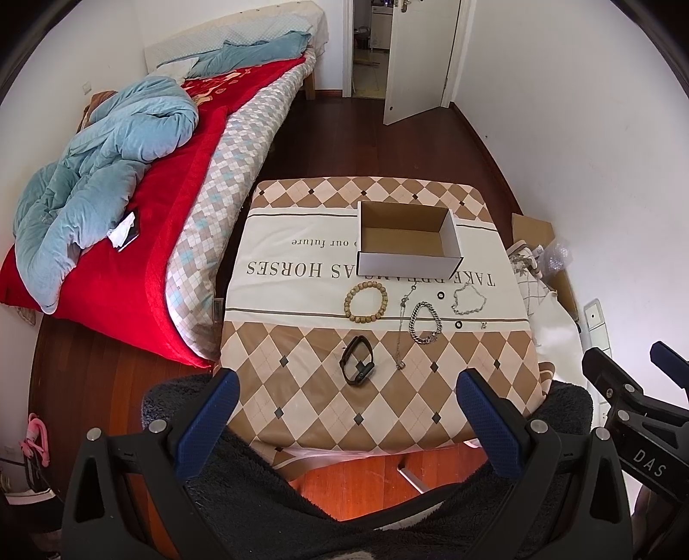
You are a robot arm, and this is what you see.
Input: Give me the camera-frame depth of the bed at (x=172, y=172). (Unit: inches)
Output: It's roughly 22.3 in from the lens.
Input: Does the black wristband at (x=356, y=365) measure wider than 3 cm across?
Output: yes
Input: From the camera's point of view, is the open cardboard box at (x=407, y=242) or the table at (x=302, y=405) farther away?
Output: The open cardboard box.
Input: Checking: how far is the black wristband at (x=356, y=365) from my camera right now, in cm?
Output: Looks like 40.3 cm.
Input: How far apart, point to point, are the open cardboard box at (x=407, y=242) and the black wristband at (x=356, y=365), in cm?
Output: About 26.4 cm apart.
